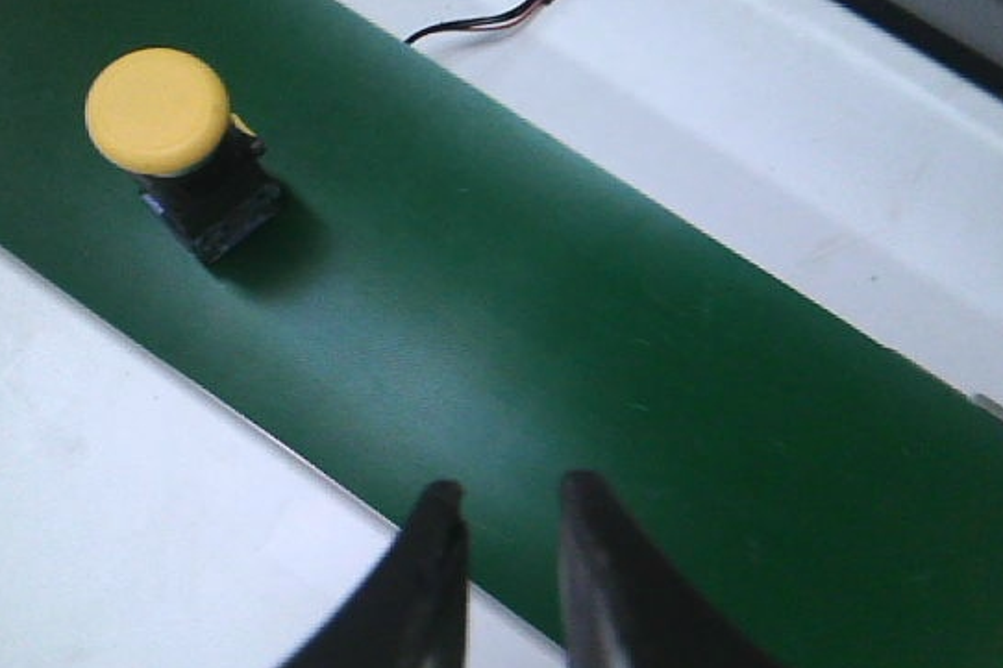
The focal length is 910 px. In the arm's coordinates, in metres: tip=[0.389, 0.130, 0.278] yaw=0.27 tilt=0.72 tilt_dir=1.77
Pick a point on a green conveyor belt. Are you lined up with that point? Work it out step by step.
Green conveyor belt: at (465, 308)
Spot straight below the gripper: (498, 607)
Error right in the picture ≈ -0.011 m
Error up in the picture ≈ 0.099 m
Picture right, in the arm's axes = (cos(yaw), sin(yaw)) = (cos(0.27), sin(0.27)) = (0.964, 0.267)
Picture up, in the arm's axes = (-sin(yaw), cos(yaw)) = (-0.267, 0.964)
Move = error right × picture right + error up × picture up = -0.011 × (0.964, 0.267) + 0.099 × (-0.267, 0.964) = (-0.037, 0.092) m
New position = tip + move = (0.389, 0.130) + (-0.037, 0.092) = (0.352, 0.222) m
Length of the move = √((-0.037)² + 0.092²) = 0.099 m
Lined up (within 0.02 m)? 0.099 ≥ 0.02, so no
